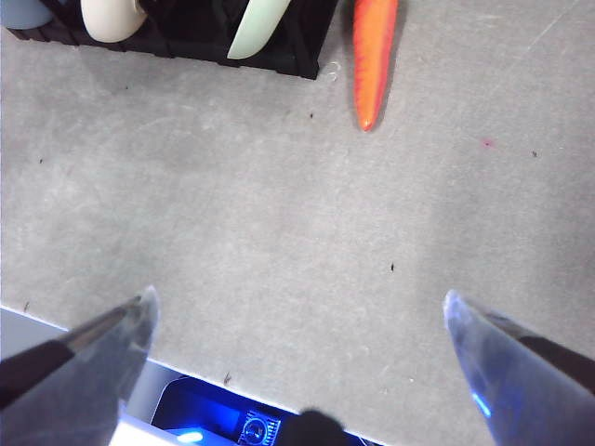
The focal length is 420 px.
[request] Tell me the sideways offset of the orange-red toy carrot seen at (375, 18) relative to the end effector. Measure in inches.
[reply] 2.5 in right
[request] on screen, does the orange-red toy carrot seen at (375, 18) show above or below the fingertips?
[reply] above
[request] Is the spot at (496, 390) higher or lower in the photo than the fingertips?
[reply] lower
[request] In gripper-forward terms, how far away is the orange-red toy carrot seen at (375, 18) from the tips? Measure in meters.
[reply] about 0.302 m
